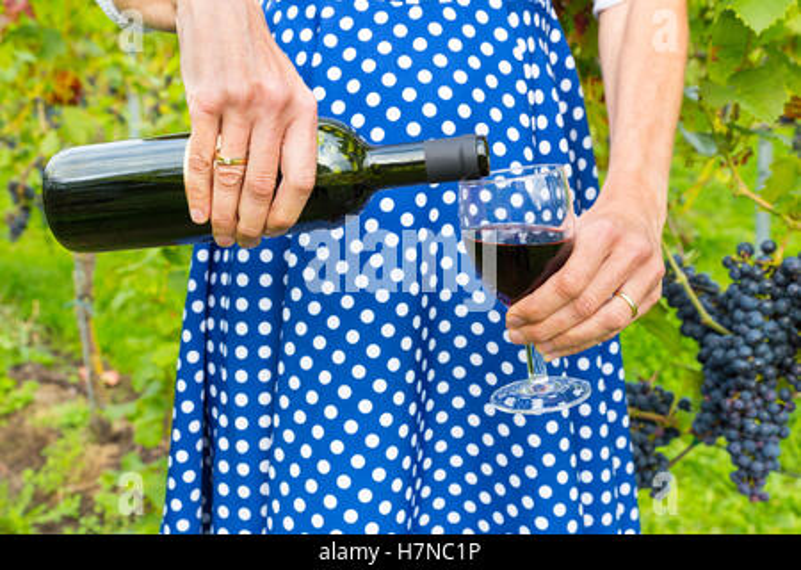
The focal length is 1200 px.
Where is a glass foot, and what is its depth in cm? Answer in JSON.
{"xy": [542, 394], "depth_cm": 81.1}
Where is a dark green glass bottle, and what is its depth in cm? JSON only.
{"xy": [161, 207], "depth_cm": 78.2}
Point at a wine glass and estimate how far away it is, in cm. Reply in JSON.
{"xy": [522, 262], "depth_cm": 79.0}
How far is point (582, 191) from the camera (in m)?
0.92
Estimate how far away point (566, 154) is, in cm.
89.4
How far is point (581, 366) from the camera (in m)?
0.89
